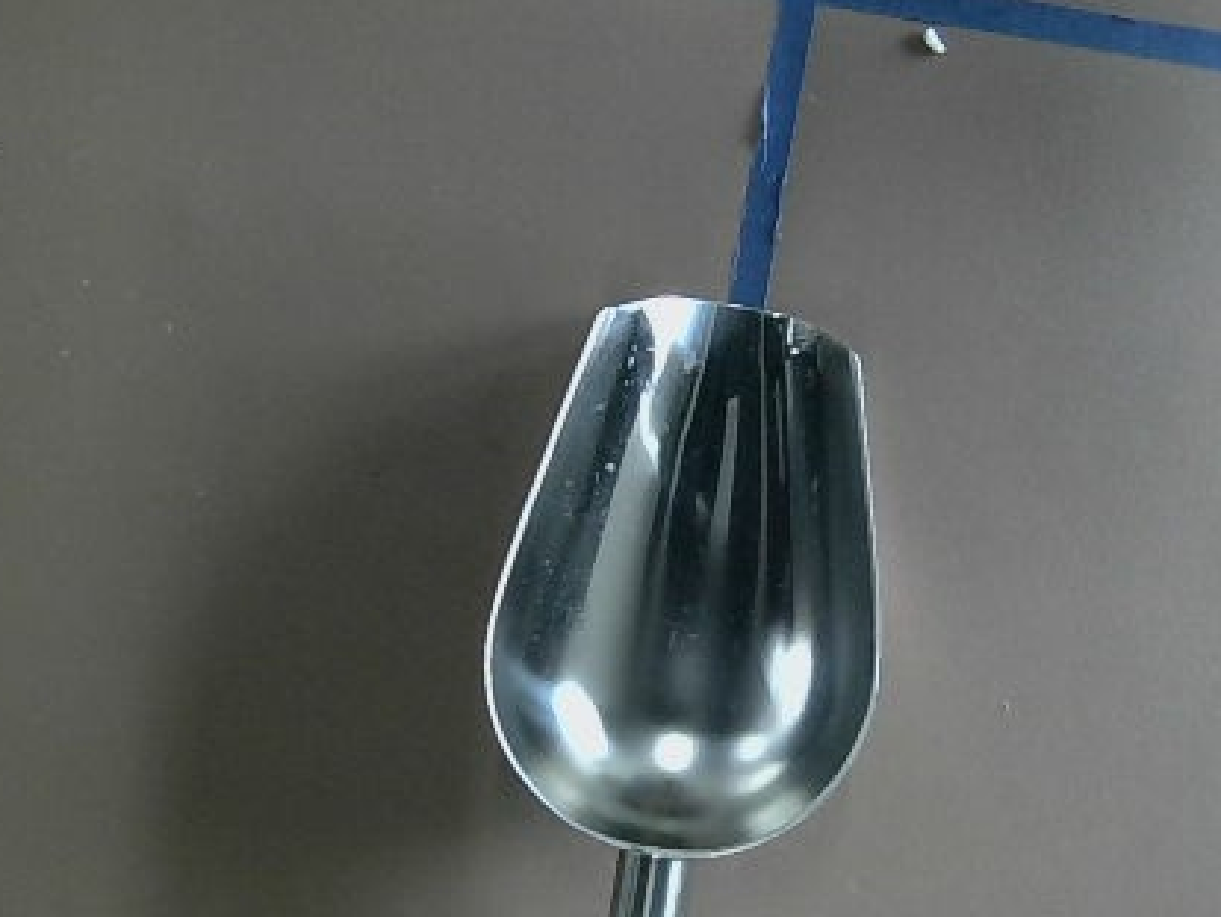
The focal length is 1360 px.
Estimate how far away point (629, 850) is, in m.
0.337
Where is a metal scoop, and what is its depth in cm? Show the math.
Location: (682, 626)
Edge pixels: (517, 771), (844, 771)
Span in pixels = 844 − 517 = 327 px
Real span ≈ 8.1 cm
Depth = focal length × real span / span in pixels = 1360 × 8.1 / 327 = 33.7 cm
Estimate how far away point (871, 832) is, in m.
0.384
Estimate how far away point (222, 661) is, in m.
0.383
